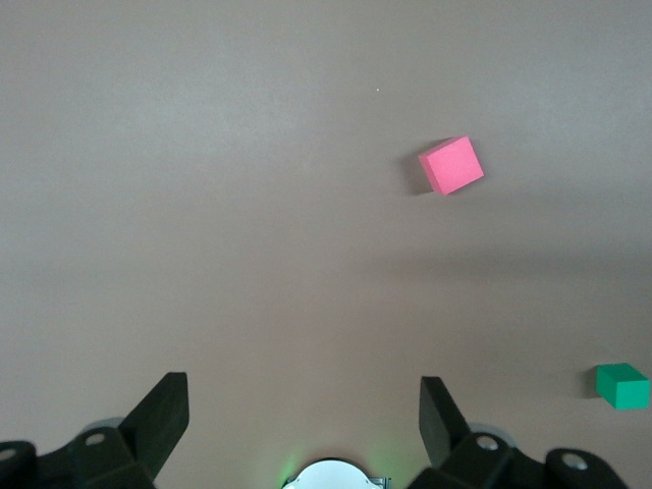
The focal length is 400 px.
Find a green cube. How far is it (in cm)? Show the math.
Position in the image: (621, 384)
Opposite edges: (622, 364), (622, 409)
Size in pixels = 409 - 364 = 45 px
Actual size ≈ 7.1 cm
Distance = focal length · actual size / size in pixels = 400 · 7.1 / 45 = 63.1 cm
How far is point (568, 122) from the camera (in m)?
0.565
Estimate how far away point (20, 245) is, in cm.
64.0
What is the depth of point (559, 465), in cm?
9.5
